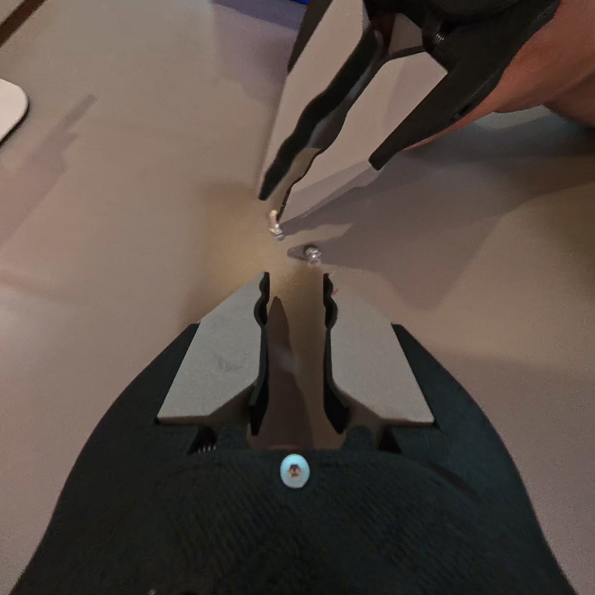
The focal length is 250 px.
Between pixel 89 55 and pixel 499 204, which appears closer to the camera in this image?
pixel 499 204

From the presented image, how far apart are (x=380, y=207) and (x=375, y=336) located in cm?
13.6

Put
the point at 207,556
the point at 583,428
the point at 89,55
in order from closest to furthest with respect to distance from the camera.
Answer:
1. the point at 207,556
2. the point at 583,428
3. the point at 89,55

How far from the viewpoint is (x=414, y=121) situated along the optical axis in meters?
0.106

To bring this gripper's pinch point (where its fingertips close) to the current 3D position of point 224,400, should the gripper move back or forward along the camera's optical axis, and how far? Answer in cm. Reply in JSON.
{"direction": "back", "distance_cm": 8.6}

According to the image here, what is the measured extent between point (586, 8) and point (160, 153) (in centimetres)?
25.9

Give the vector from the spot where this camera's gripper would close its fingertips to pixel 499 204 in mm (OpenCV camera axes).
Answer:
(154, -56, 37)

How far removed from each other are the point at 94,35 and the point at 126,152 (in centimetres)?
14.6

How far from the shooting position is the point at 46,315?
172mm

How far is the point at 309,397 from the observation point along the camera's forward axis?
0.157 meters

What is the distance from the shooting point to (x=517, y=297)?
0.171 metres

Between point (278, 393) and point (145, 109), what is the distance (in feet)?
0.855

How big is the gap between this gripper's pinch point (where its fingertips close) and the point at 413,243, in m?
0.094

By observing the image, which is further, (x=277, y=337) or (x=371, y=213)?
(x=371, y=213)

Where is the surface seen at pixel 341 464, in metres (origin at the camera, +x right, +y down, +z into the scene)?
(0.009, 0.034, 0.051)

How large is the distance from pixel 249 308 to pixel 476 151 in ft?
0.749

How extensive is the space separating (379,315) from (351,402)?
1.67 inches

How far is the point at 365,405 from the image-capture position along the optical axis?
0.217 feet

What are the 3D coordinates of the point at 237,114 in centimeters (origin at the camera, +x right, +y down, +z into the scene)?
(-5.2, -15.8, 21.5)

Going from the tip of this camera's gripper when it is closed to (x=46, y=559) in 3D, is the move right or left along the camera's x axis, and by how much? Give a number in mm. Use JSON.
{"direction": "left", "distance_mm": 42}

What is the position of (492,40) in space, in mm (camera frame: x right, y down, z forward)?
(71, -93, 90)

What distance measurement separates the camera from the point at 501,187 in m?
0.193

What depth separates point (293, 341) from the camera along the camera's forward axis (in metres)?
0.166

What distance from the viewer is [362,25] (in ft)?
0.362

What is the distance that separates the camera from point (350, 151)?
121 mm

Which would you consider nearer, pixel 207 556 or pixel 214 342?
pixel 207 556

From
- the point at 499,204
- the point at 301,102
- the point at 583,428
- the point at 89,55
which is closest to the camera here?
the point at 301,102
